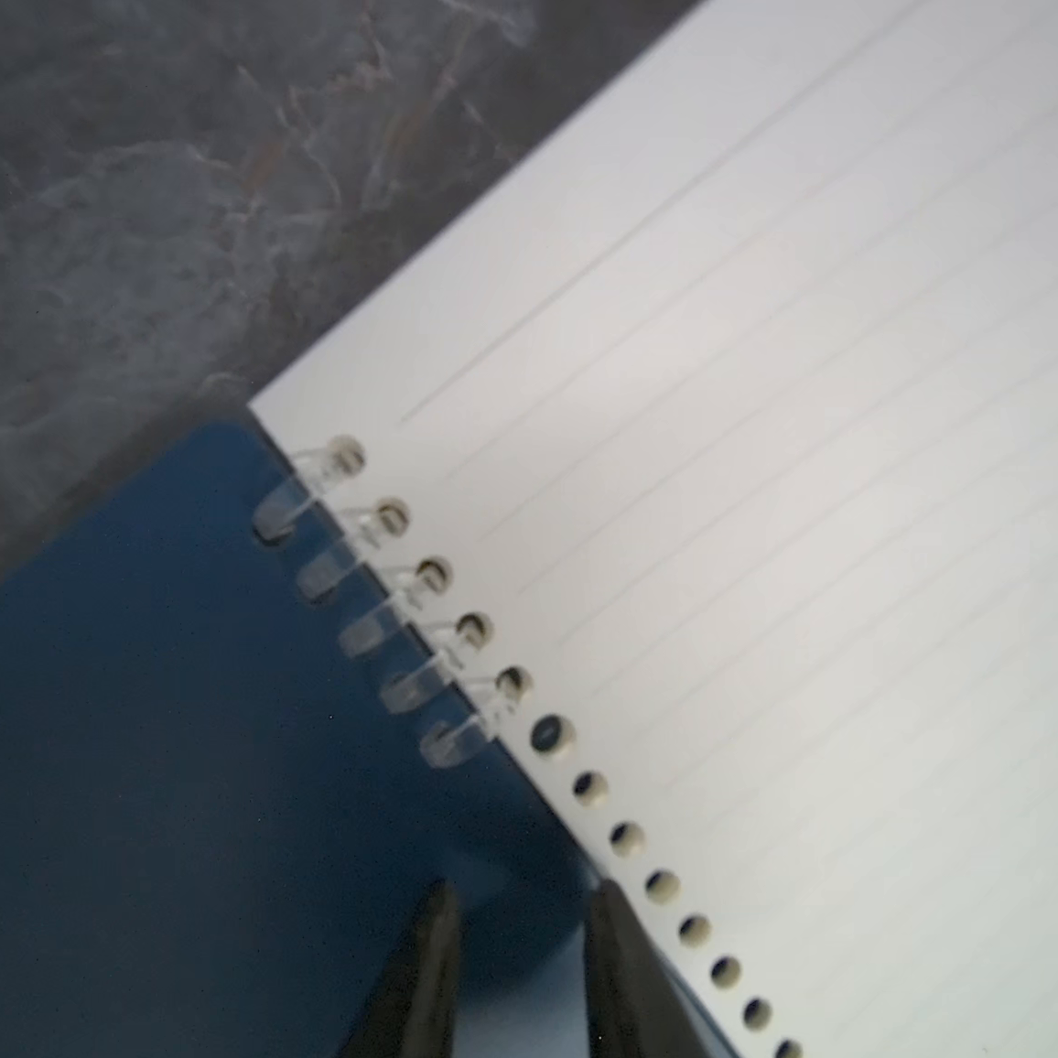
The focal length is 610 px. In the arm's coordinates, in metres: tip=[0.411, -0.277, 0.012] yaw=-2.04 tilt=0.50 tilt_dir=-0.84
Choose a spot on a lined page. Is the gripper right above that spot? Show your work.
Lined page: at (876, 411)
Spot straight below the gripper: (525, 897)
Error right in the image: about 0.053 m
Error up in the image: about 0.071 m
Image right, in the arm's axes = (cos(yaw), sin(yaw)) = (cos(-2.04), sin(-2.04)) = (-0.452, -0.892)
Image up, in the arm's axes = (-sin(yaw), cos(yaw)) = (0.892, -0.452)
Move = error right * image right + error up * image up = 0.053 * (-0.452, -0.892) + 0.071 * (0.892, -0.452) = (0.039, -0.079) m
Goal = tip + move = (0.411, -0.277) + (0.039, -0.079) = (0.450, -0.356) m
Length of the move = sqrt(0.039^2 + (-0.079)^2) = 0.088 m
Lined up (within 0.02 m)? 0.088 >= 0.02, so no
